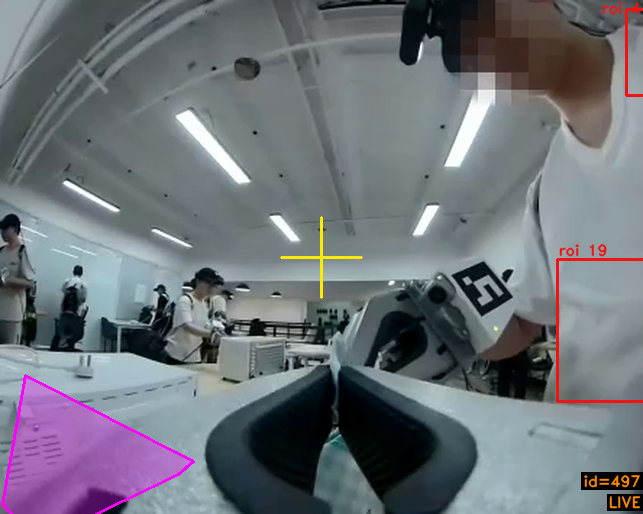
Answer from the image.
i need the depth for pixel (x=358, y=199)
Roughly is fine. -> About 431 cm
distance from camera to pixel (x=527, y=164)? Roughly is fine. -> About 250 cm
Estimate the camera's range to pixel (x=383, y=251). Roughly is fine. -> About 558 cm
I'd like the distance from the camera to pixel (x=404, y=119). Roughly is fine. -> About 240 cm
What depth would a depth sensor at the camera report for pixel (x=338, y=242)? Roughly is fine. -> About 575 cm
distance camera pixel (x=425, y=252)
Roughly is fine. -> About 539 cm
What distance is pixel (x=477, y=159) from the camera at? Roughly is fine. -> About 276 cm
